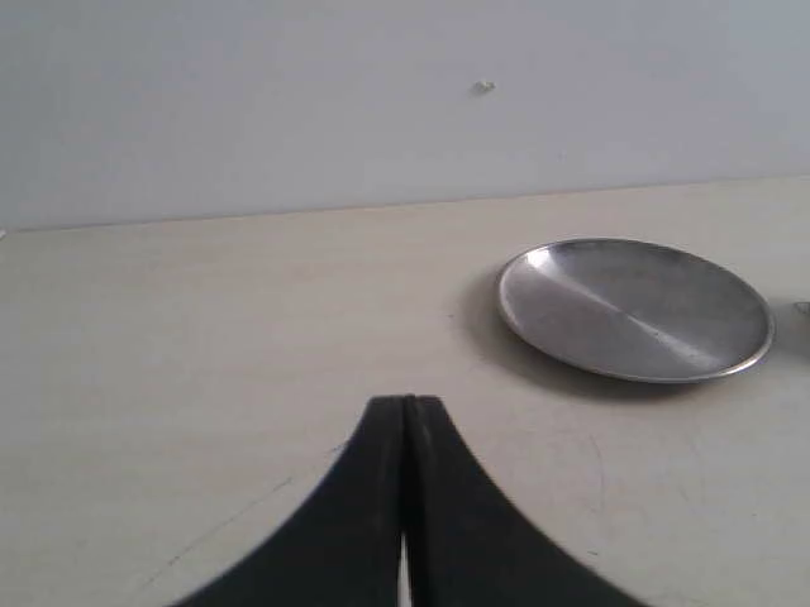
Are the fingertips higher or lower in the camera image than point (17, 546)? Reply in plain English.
The fingertips are higher in the camera image.

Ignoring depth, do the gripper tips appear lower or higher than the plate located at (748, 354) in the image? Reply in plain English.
The gripper tips are lower in the image.

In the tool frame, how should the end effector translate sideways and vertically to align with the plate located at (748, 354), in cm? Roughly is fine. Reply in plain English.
The sideways and vertical offset from the gripper's axis to the plate located at (748, 354) is 23 centimeters to the right and 13 centimeters down.

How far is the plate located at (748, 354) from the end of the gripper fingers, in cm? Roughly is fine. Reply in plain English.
Measured from the fingertips, the plate located at (748, 354) is 39 centimeters away.

